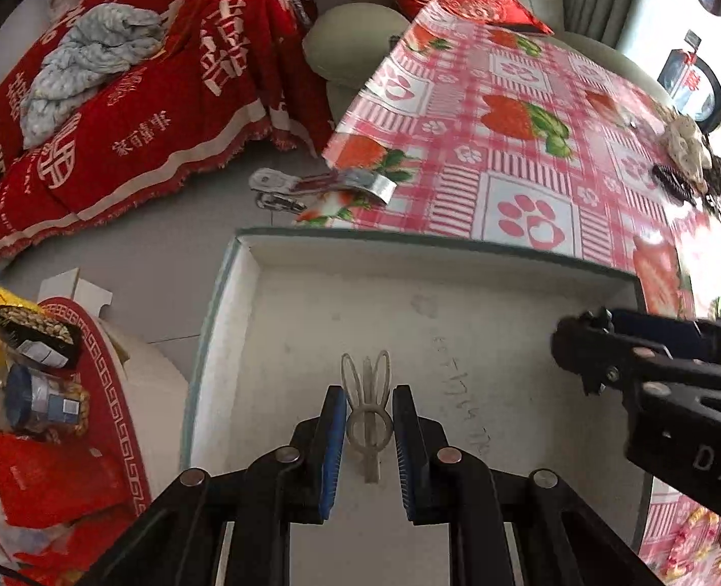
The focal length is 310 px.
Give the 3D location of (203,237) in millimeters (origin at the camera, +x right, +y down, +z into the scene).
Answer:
(-478, -174, 863)

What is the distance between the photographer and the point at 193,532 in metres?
0.043

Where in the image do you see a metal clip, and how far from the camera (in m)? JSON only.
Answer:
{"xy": [316, 184], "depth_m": 0.203}

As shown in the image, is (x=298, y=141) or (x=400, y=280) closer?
(x=400, y=280)

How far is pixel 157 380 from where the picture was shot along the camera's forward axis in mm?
480

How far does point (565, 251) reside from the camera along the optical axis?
0.540 feet

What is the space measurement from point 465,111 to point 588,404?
23.6 cm

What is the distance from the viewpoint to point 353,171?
0.626ft

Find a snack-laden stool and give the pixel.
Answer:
[37,399]

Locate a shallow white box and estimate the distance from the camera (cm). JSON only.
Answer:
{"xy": [316, 293], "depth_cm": 15.7}

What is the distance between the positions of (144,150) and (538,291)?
1017mm

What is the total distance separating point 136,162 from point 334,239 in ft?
3.197

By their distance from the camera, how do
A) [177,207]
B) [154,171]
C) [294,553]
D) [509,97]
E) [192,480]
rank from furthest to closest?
[177,207] → [154,171] → [509,97] → [294,553] → [192,480]

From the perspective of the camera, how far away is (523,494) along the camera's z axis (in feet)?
0.189

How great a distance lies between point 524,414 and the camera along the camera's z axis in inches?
4.91

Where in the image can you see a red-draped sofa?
(113, 95)

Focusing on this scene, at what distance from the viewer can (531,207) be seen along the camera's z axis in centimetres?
17.9

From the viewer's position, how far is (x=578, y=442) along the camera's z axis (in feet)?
0.380

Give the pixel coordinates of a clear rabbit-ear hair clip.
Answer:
(367, 415)

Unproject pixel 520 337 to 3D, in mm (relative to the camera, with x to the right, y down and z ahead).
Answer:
(79, 21, 139)

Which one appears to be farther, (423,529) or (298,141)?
(298,141)

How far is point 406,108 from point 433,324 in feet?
0.623
